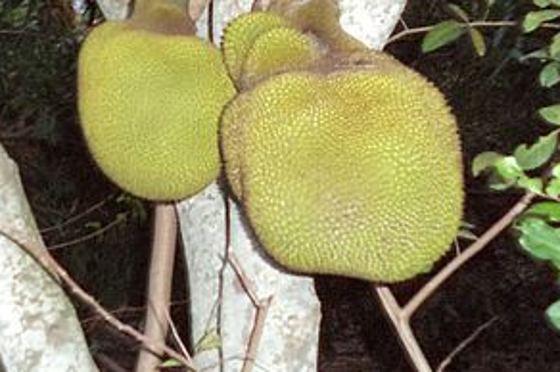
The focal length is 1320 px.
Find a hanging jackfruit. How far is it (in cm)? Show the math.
Position in the image: (340, 150)
Endpoints: (252, 16), (417, 273)
Apparent size = sqrt((417 - 252)**2 + (273 - 16)**2) = 305 px
True size ~ 34.4 cm
Distance = focal length * true size / apparent size = 1320 * 34.4 / 305 = 148.9 cm
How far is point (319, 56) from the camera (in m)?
1.563
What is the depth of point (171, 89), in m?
1.683
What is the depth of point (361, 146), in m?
1.483
